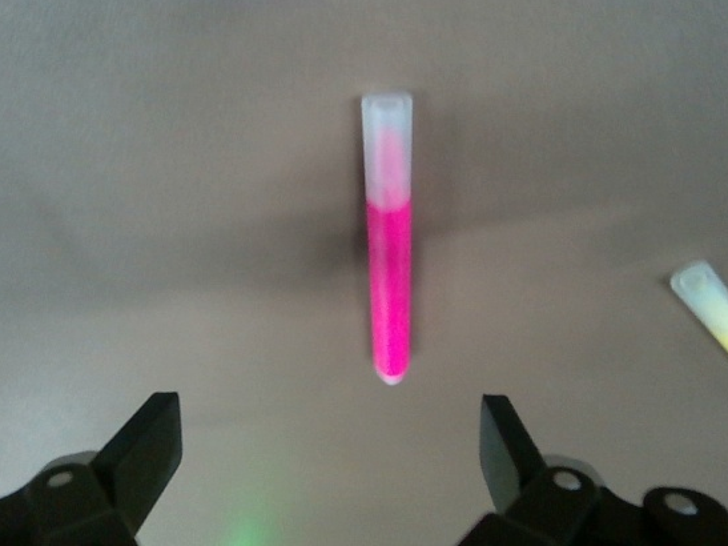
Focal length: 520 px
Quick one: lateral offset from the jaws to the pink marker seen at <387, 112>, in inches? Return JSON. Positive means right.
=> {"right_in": 0.7}
